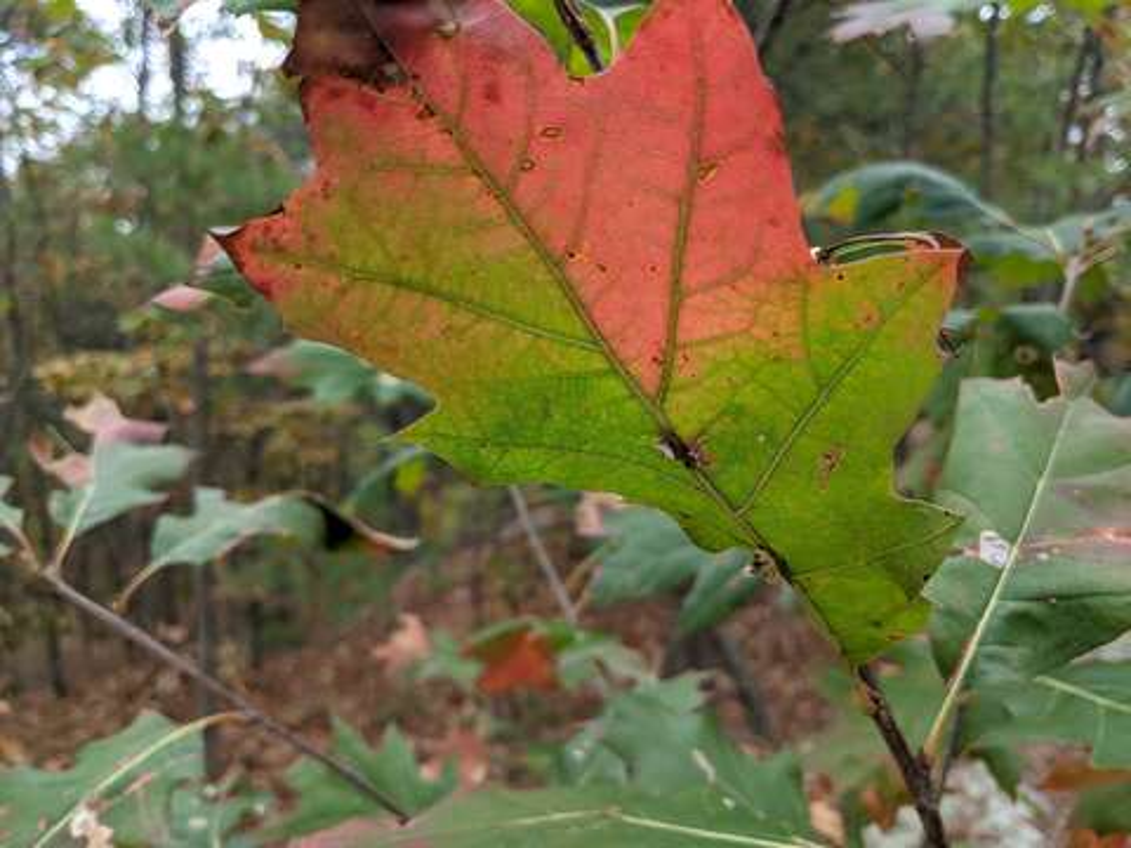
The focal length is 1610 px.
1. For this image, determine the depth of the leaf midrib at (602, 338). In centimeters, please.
31.2 centimeters
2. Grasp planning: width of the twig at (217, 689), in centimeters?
0.4 centimeters
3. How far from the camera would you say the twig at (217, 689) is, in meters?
0.494 meters
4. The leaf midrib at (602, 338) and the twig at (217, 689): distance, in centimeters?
23.6 centimeters
